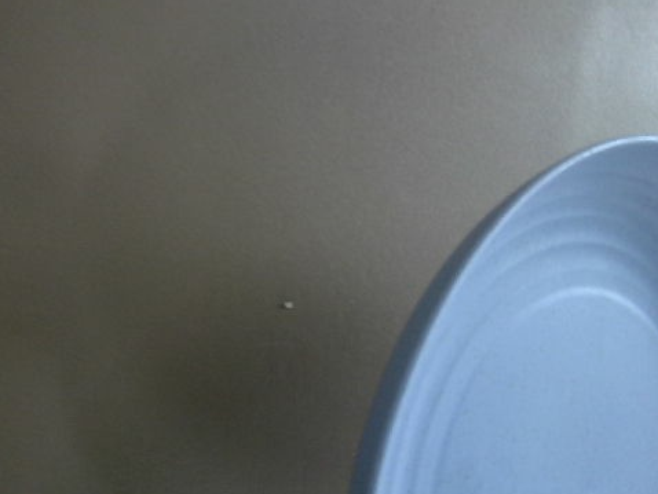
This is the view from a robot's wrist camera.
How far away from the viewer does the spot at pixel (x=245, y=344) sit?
approx. 21.2 cm
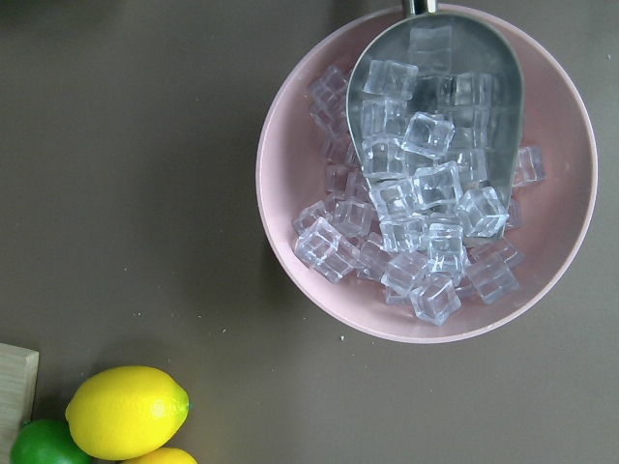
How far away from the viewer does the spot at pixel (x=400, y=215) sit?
approx. 27.9 cm
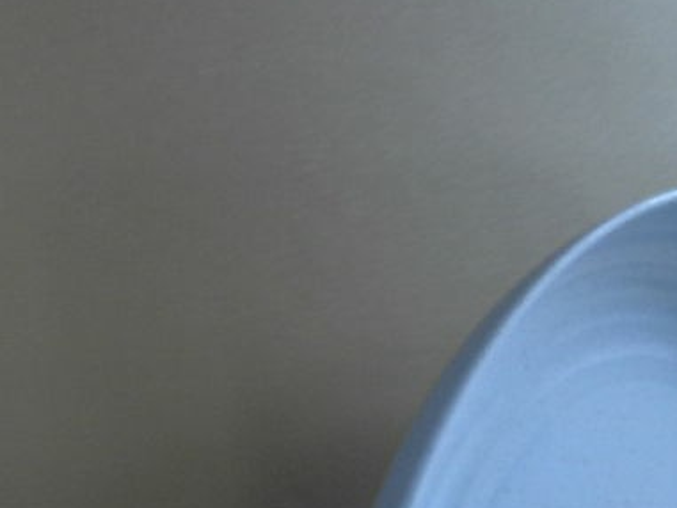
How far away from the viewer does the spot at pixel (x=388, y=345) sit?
approx. 25.9 cm
